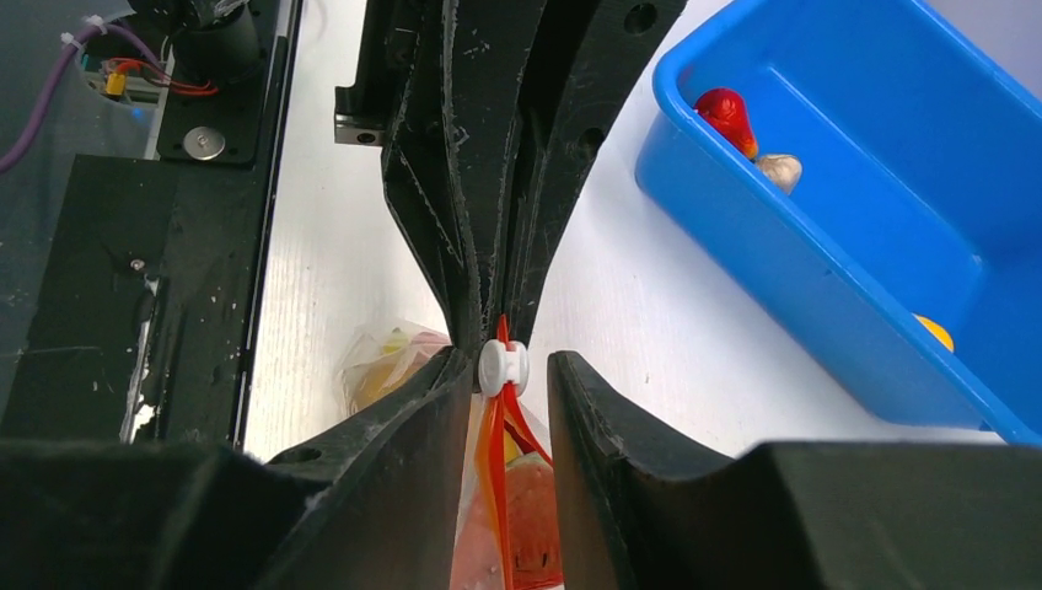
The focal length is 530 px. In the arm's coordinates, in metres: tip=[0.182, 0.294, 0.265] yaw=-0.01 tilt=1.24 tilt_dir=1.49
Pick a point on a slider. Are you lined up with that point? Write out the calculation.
Slider: pixel (503, 365)
Where the gripper would land if it went straight down: (508, 357)
Gap right in the image ≈ -0.002 m
Gap up in the image ≈ -0.003 m
Image right, in the arm's axes = (cos(yaw), sin(yaw)) = (cos(-0.01), sin(-0.01)) = (1.000, -0.010)
Image up, in the arm's axes = (-sin(yaw), cos(yaw)) = (0.010, 1.000)
Move = gap right × image right + gap up × image up = -0.002 × (1.000, -0.010) + (-0.003) × (0.010, 1.000) = (-0.002, -0.003) m
Target = tip + move = (0.182, 0.294) + (-0.002, -0.003) = (0.180, 0.291) m
Distance to move = √((-0.002)² + (-0.003)²) = 0.004 m
Lined up (within 0.02 m)? 0.004 < 0.02, so yes
